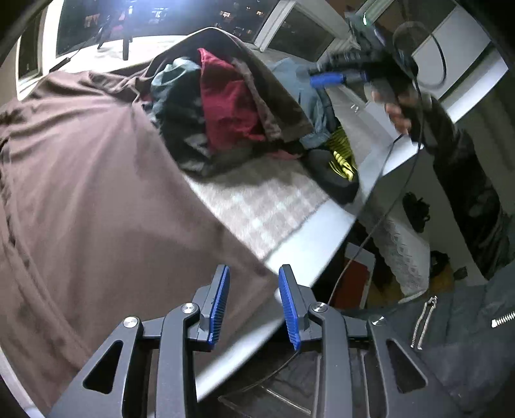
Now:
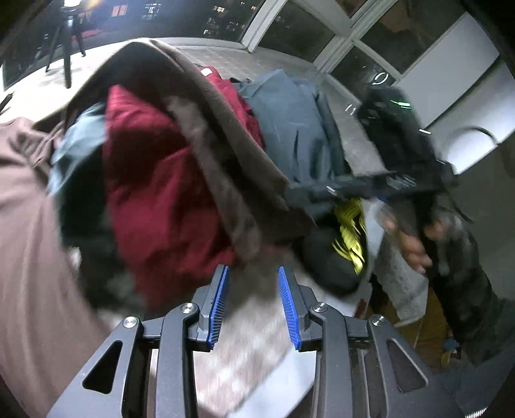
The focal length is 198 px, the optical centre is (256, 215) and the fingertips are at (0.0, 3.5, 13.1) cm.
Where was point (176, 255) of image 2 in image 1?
[235, 122]
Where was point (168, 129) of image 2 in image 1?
[233, 69]
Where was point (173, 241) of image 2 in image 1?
[235, 116]
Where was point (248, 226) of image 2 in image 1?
[273, 122]
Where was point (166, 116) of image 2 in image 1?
[231, 65]
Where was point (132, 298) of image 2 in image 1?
[201, 147]
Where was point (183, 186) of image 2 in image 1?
[240, 94]
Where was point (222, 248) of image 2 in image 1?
[258, 133]
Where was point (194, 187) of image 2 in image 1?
[246, 96]
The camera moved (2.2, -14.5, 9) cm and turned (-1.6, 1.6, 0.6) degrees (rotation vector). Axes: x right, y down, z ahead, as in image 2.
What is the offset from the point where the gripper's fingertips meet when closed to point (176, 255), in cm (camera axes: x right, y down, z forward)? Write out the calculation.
Match in image 1: (235, 122)
Lens distortion: too large to triangulate
Depth ≈ 12.8 cm
Right of the camera ≈ -5.6 cm
Down from the camera ≈ 2.8 cm
From the fingertips = (right, down, depth) − fingertips = (-5.6, 2.8, 12.8) − (0.0, 3.5, 13.1) = (-5.6, -0.7, -0.3) cm
Between the fingers? no
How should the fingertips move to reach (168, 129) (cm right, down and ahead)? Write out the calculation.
Match in image 1: (233, 69)
Lens distortion: too large to triangulate
Depth ≈ 12.0 cm
Right of the camera ≈ -6.3 cm
Down from the camera ≈ -6.1 cm
From the fingertips = (right, down, depth) − fingertips = (-6.3, -6.1, 12.0) − (0.0, 3.5, 13.1) = (-6.3, -9.6, -1.1) cm
Between the fingers? no
